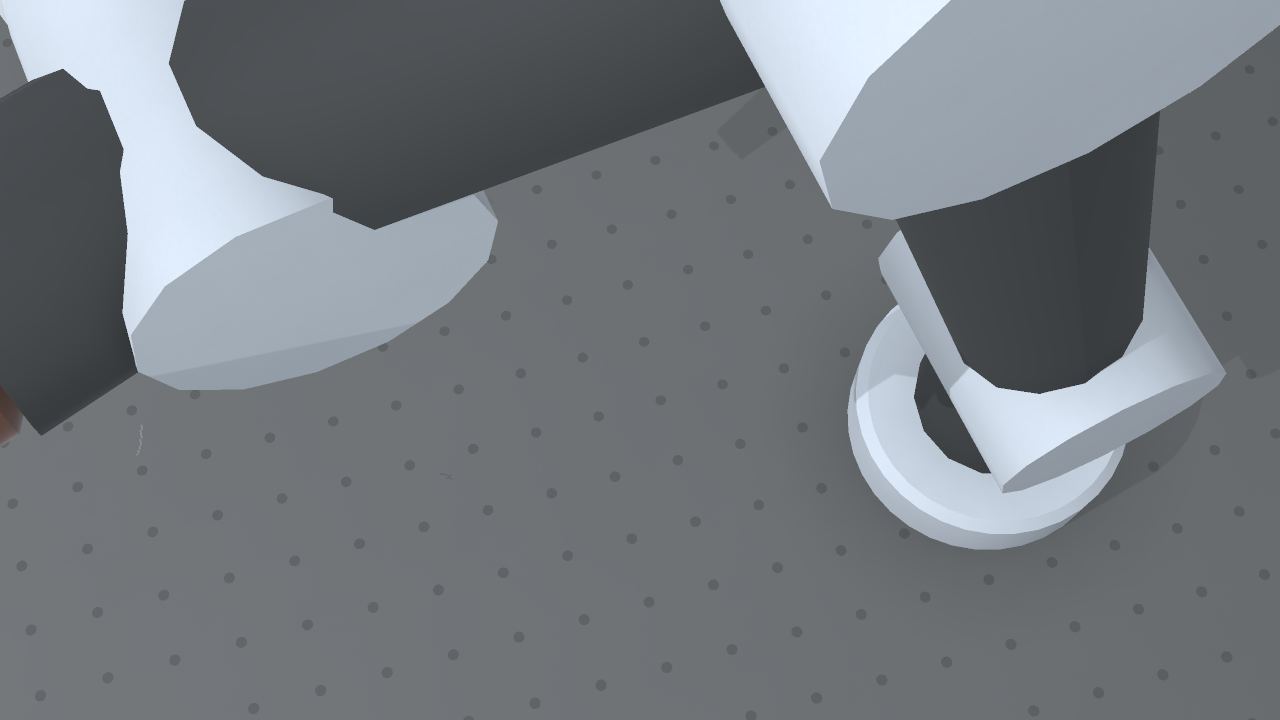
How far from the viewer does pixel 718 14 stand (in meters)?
0.211

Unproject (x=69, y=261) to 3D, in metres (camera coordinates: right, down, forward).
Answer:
(-0.105, -0.018, 0.294)

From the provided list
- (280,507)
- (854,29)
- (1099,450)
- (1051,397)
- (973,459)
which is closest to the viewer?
(854,29)

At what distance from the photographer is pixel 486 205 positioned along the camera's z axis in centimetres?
32.2

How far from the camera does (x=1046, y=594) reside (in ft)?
1.971

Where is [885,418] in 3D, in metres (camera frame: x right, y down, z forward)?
(0.090, 0.022, 0.587)

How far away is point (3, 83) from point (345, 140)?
0.468 m

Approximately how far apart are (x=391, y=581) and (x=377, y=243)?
314 millimetres

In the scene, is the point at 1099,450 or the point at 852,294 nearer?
the point at 1099,450

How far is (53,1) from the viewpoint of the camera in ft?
1.014

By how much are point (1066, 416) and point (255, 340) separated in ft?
0.818

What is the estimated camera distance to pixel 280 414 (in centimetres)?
62.6

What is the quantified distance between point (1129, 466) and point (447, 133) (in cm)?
42.9

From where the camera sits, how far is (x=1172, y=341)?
0.474m

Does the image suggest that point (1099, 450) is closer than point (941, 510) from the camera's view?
Yes

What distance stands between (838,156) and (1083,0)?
3.2 cm

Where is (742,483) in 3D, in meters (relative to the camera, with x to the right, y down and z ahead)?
(0.040, 0.048, 0.616)

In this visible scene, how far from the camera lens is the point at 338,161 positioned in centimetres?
27.6

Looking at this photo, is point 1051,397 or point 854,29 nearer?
point 854,29

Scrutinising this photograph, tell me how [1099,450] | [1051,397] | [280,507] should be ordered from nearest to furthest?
[1051,397] < [1099,450] < [280,507]

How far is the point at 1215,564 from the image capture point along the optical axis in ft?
1.981

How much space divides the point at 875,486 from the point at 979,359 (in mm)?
158

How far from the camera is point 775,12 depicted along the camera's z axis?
0.600ft
